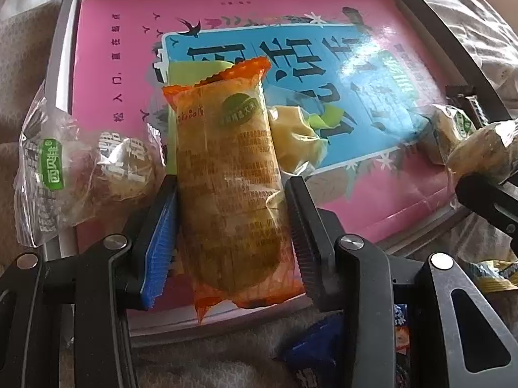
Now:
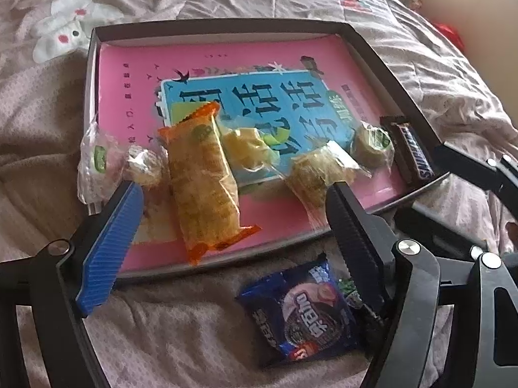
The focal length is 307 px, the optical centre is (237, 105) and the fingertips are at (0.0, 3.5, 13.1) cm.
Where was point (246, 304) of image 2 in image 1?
[289, 364]
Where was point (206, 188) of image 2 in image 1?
[242, 211]
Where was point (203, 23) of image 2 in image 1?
out of view
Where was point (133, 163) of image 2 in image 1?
[107, 165]
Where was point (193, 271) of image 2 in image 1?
[207, 328]
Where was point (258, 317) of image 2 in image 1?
[304, 379]
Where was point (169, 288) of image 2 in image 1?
[175, 349]
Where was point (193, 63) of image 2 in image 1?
[206, 12]
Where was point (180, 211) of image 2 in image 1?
[190, 243]
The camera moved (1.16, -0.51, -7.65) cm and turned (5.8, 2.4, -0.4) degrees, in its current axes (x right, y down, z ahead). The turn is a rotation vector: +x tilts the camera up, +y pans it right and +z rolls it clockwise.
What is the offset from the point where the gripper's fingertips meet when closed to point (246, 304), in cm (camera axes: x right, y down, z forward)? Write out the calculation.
Match in image 1: (289, 364)
Lens distortion: too large to triangulate
Depth ≈ 15.7 cm
Right of the camera ≈ 0.6 cm
Down from the camera ≈ 12.1 cm
From the fingertips = (right, down, depth) - fingertips = (0.6, 12.1, 15.7) - (0.0, 3.5, 13.1) = (0.6, 8.6, 2.6) cm
Between the fingers? no
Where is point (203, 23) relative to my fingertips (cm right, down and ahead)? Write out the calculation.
Match in image 1: out of view, so can't triangulate
Depth ≈ 31.1 cm
Right of the camera ≈ -3.5 cm
Down from the camera ≈ -8.5 cm
From the fingertips = (right, down, depth) - fingertips = (-3.5, -8.5, 31.1) - (0.0, 3.5, 13.1) = (-3.5, -12.0, 18.0) cm
Between the fingers? no
